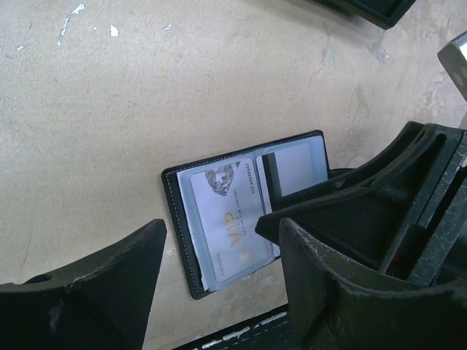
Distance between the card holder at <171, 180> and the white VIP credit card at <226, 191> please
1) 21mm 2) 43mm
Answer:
2) 43mm
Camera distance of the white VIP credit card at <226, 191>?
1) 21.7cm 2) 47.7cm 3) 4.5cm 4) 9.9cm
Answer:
1) 21.7cm
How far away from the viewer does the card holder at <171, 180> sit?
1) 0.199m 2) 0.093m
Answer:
1) 0.199m
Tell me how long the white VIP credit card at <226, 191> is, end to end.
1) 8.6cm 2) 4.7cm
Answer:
1) 8.6cm
